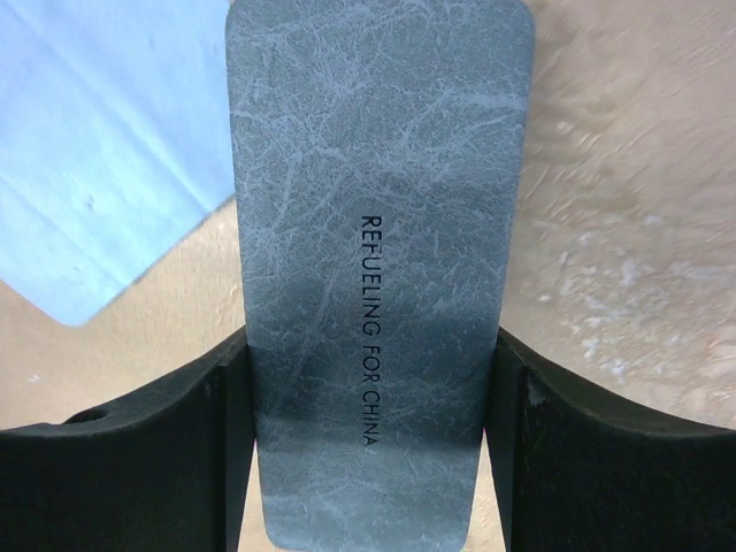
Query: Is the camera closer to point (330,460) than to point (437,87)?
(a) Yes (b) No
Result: (b)
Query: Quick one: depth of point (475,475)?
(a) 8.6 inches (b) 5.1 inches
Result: (b)
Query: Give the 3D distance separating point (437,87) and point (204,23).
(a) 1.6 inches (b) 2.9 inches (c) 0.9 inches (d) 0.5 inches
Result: (b)
